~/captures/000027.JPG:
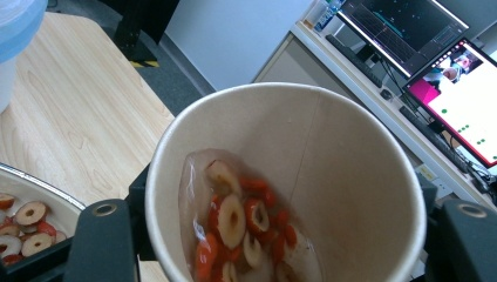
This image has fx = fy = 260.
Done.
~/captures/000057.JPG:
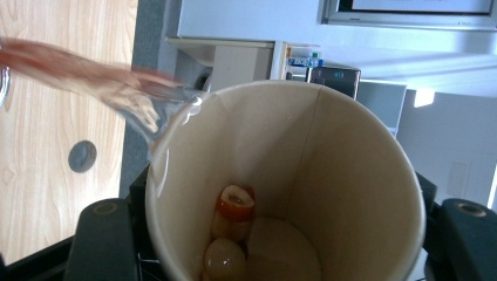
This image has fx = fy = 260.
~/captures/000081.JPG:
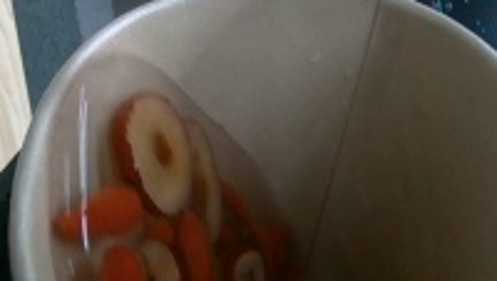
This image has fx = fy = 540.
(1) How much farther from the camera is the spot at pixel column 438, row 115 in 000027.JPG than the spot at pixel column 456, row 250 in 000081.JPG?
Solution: 128 cm
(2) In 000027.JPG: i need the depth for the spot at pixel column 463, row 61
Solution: 128 cm
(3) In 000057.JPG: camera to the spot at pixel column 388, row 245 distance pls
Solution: 7 cm
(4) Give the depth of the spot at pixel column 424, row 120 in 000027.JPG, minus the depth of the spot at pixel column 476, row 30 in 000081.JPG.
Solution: -25 cm
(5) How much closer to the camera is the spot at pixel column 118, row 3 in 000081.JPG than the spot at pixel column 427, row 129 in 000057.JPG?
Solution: 34 cm
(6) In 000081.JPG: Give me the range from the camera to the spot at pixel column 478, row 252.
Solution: 9 cm
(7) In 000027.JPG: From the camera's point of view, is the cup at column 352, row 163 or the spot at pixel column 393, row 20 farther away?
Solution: The spot at pixel column 393, row 20
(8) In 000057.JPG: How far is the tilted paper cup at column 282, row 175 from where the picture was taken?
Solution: 14 cm
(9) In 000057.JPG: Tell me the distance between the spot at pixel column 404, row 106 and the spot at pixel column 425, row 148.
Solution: 40 cm
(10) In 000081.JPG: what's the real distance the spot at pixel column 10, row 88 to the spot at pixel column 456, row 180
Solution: 44 cm
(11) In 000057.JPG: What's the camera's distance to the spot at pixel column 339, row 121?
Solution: 10 cm
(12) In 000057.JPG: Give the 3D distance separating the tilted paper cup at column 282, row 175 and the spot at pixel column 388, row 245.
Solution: 7 cm
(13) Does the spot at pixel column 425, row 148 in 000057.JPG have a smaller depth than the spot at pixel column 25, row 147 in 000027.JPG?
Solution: No
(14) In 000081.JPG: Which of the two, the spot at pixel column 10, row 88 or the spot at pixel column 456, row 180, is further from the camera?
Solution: The spot at pixel column 10, row 88
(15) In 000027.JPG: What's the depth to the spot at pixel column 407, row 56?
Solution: 147 cm
